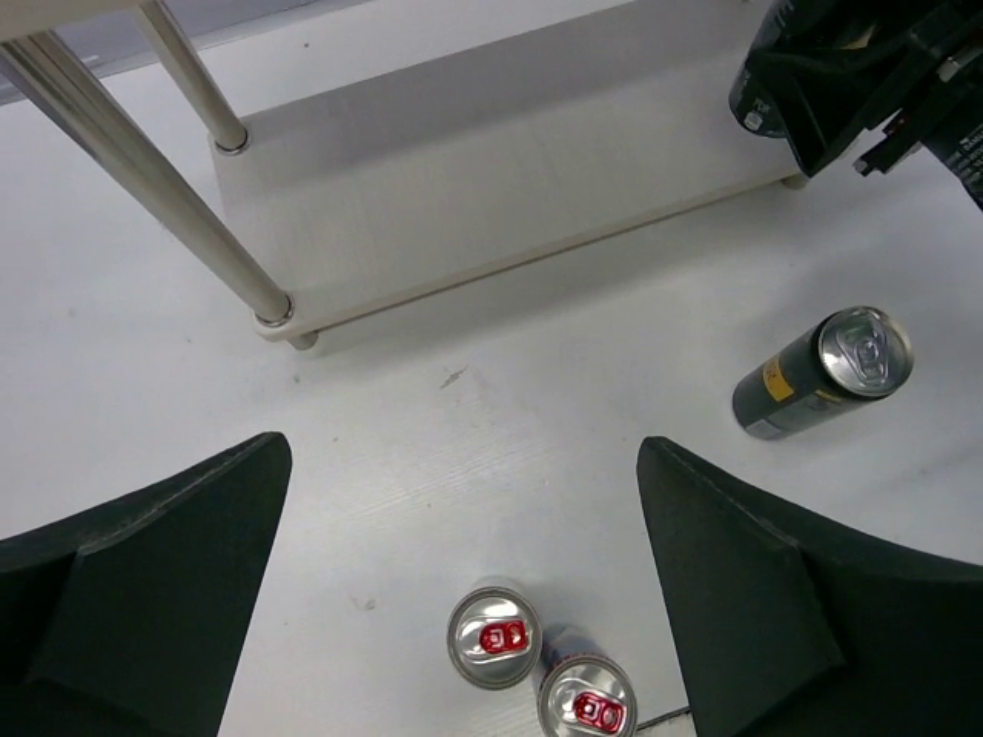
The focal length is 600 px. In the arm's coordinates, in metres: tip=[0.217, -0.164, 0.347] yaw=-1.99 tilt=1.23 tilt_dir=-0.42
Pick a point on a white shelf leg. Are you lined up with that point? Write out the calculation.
White shelf leg: at (52, 77)
Spot straight below the gripper: (473, 544)
Offset right in the picture ≈ -0.154 m
Offset up in the picture ≈ 0.143 m
Picture right, in the arm's axes = (cos(yaw), sin(yaw)) = (cos(-1.99), sin(-1.99)) = (-0.407, -0.913)
Picture up, in the arm's axes = (-sin(yaw), cos(yaw)) = (0.913, -0.407)
Move = offset right × picture right + offset up × picture up = -0.154 × (-0.407, -0.913) + 0.143 × (0.913, -0.407) = (0.193, 0.082) m
Goal = tip + move = (0.217, -0.164) + (0.193, 0.082) = (0.410, -0.082) m
Distance to move = √(0.193² + 0.082²) = 0.210 m
Lined up (within 0.02 m)? 0.210 ≥ 0.02, so no
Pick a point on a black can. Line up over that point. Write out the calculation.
Black can: at (851, 361)
Spot straight below the gripper: (473, 544)
Offset right in the picture ≈ 0.218 m
Offset up in the picture ≈ 0.091 m
Picture right, in the arm's axes = (cos(yaw), sin(yaw)) = (cos(-1.99), sin(-1.99)) = (-0.407, -0.913)
Picture up, in the arm's axes = (-sin(yaw), cos(yaw)) = (0.913, -0.407)
Move = offset right × picture right + offset up × picture up = 0.218 × (-0.407, -0.913) + 0.091 × (0.913, -0.407) = (-0.006, -0.236) m
Goal = tip + move = (0.217, -0.164) + (-0.006, -0.236) = (0.211, -0.400) m
Distance to move = √((-0.006)² + (-0.236)²) = 0.236 m
Lined up before the move (within 0.02 m)? 0.236 ≥ 0.02, so no
